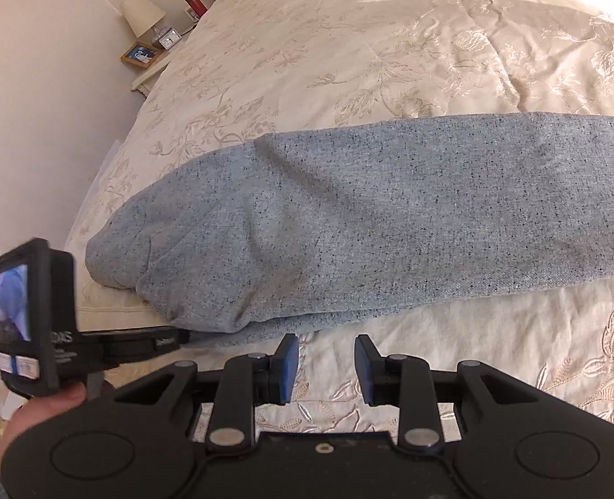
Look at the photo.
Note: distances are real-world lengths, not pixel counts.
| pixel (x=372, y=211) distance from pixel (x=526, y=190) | 13.5 centimetres |
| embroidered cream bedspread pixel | (x=450, y=48) |
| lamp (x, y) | (x=141, y=15) |
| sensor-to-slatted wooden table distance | Not visible |
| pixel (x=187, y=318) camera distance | 30.0 centimetres |
